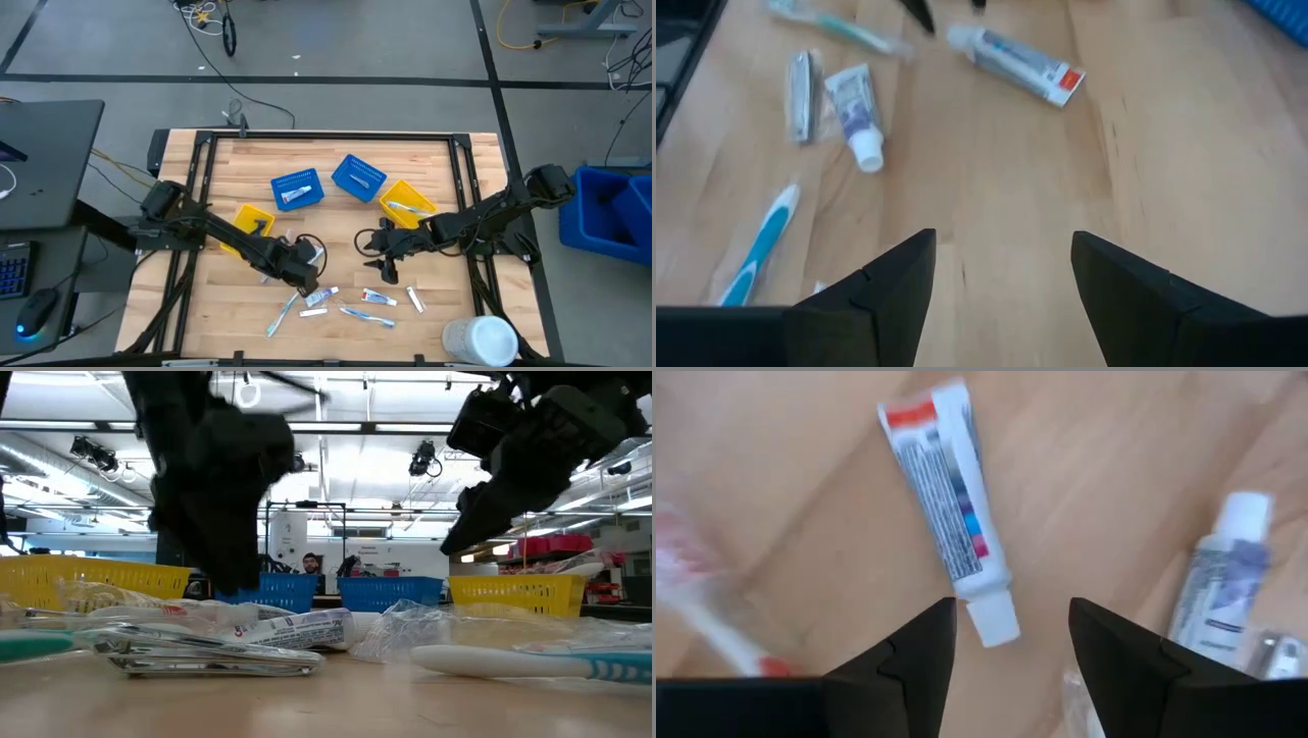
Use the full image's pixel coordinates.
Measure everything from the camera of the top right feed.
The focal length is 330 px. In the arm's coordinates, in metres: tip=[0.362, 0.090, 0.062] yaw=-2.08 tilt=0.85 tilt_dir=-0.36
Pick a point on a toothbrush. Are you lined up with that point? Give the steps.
Toothbrush: pixel (759, 244)
Spot straight below the gripper: (1022, 284)
Offset right in the picture ≈ -0.156 m
Offset up in the picture ≈ 0.024 m
Picture right, in the arm's axes = (cos(yaw), sin(yaw)) = (cos(-2.08), sin(-2.08)) = (-0.487, -0.873)
Picture up, in the arm's axes = (-sin(yaw), cos(yaw)) = (0.873, -0.487)
Move = offset right · picture right + offset up · picture up = -0.156 · (-0.487, -0.873) + 0.024 · (0.873, -0.487) = (0.097, 0.124) m
New position = tip + move = (0.362, 0.090) + (0.097, 0.124) = (0.459, 0.214) m
Length of the move = √(0.097² + 0.124²) = 0.157 m
Lined up (within 0.02 m)? 0.157 ≥ 0.02, so no
